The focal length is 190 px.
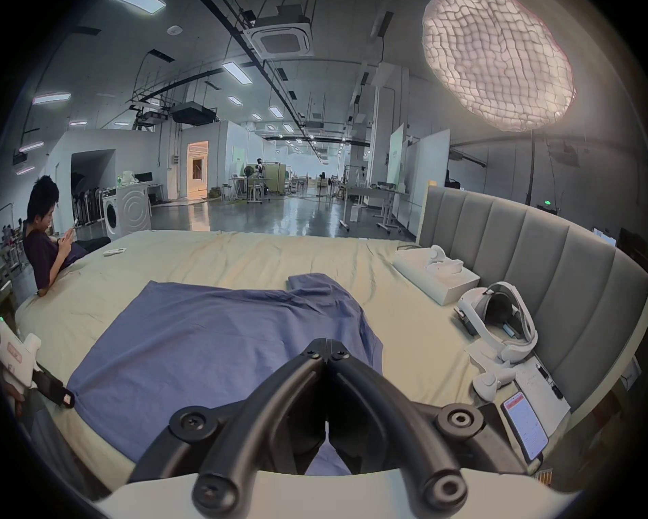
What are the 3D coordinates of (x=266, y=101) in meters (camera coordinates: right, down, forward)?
(-2.113, -5.826, 5.423)

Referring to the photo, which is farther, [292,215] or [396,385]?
[292,215]

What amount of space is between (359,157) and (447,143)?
5.00 metres

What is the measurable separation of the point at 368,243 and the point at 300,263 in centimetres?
44.7

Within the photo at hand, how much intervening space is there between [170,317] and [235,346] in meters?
0.20

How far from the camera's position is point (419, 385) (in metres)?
0.27

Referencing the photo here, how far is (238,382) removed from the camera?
25.8cm

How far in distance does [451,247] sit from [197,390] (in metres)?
0.96

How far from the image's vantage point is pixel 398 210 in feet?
13.84

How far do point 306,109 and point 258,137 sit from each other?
217.2 cm

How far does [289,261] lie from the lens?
0.72m

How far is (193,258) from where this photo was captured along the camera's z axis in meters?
0.66

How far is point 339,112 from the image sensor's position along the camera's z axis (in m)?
6.14

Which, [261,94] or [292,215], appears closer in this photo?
[292,215]

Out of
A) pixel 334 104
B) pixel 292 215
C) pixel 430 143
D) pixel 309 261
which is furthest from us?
pixel 334 104

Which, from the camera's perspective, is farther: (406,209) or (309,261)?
(406,209)

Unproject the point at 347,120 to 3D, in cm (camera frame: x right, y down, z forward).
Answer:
(91.9, -534.0, 622.0)

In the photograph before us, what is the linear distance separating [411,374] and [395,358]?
0.05 meters

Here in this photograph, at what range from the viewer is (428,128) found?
493.2 cm

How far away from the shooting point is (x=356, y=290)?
558 millimetres

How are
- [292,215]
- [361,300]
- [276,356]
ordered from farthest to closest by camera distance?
[292,215] > [361,300] > [276,356]

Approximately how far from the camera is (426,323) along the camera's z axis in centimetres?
43.3

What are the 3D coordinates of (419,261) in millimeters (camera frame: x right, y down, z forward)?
(346, 6, 653)
